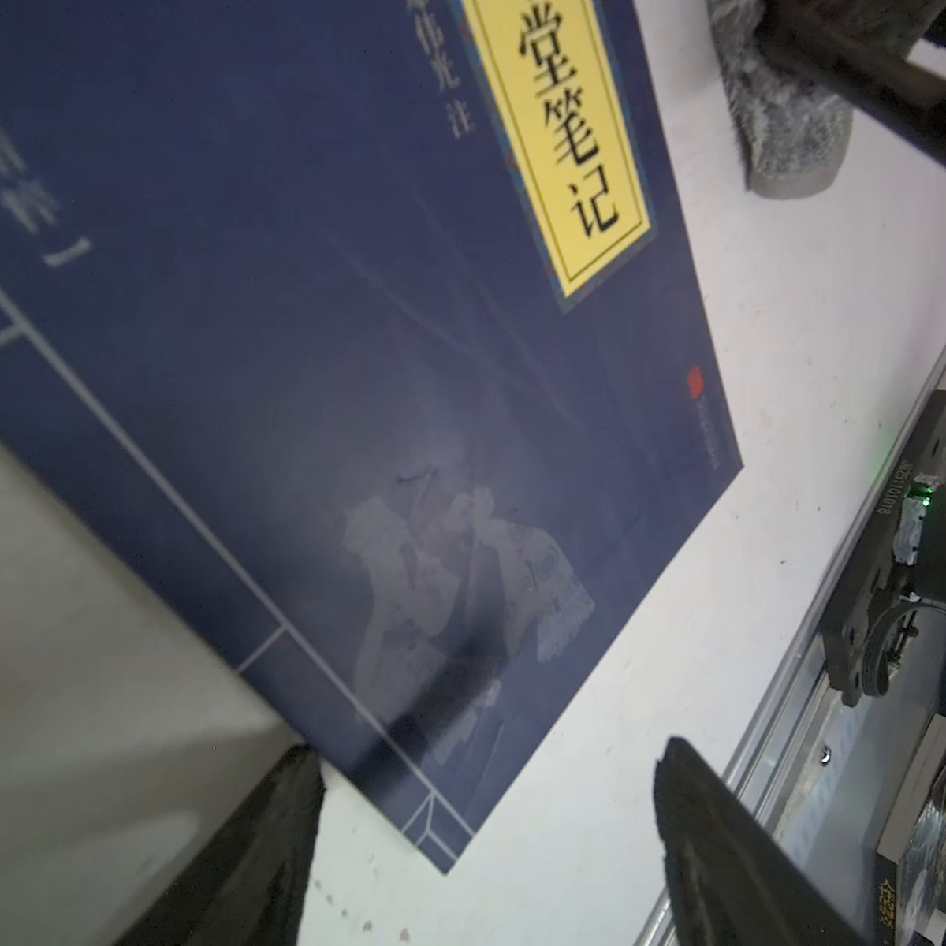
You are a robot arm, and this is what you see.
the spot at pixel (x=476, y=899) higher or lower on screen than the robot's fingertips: Lower
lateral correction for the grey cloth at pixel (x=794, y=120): Right
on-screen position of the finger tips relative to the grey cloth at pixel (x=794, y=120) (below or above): Below
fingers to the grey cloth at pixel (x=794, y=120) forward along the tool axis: 4.7 inches
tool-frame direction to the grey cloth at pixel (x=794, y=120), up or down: Up
